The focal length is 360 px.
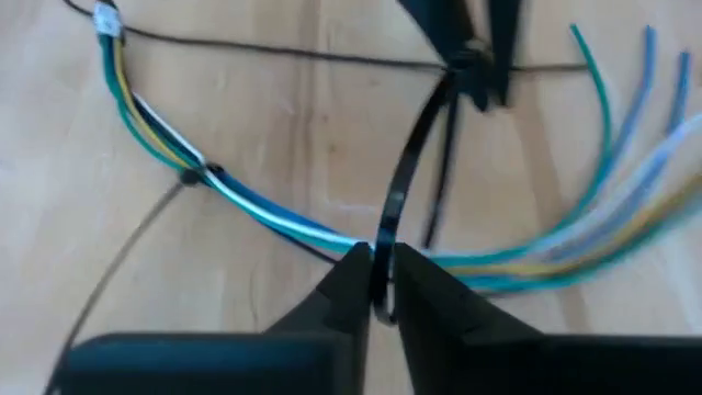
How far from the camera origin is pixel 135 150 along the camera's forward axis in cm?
17.3

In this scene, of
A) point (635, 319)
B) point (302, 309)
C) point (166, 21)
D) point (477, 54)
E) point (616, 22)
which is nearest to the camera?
point (302, 309)

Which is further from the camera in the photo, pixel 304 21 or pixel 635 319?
pixel 304 21

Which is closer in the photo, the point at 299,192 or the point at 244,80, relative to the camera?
the point at 299,192

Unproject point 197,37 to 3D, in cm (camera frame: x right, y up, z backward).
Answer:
(-8.5, 8.9, -19.8)

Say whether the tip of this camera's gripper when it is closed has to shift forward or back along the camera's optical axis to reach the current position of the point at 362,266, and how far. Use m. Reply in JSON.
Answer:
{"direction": "back", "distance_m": 0.027}

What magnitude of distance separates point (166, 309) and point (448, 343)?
126 millimetres

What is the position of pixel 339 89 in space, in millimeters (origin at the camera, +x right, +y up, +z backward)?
(-5, 54, -179)

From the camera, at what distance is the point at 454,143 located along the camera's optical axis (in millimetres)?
164

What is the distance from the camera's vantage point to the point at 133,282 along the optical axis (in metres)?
0.150

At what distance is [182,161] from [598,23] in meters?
0.220

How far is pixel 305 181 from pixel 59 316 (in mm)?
117

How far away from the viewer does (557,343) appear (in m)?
0.035

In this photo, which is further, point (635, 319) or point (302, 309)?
point (635, 319)

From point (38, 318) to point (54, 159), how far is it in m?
0.077

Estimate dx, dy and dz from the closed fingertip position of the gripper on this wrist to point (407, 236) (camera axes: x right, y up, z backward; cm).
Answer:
(1.4, 0.2, -4.0)

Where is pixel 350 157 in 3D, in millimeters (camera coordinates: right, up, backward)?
(1, 18, -165)

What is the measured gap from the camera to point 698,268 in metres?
0.136

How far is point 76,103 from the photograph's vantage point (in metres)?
0.186

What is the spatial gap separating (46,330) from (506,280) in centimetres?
18.8

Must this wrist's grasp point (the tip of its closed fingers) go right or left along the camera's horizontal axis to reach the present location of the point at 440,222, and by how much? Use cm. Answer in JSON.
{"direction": "right", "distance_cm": 2.8}

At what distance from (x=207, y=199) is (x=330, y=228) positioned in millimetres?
59

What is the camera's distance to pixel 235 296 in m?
0.145

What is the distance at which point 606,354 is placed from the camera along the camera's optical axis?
3.4cm

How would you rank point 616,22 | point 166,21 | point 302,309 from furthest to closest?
1. point 166,21
2. point 616,22
3. point 302,309

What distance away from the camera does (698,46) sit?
0.565ft

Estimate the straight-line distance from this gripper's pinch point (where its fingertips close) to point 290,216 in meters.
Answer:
0.058
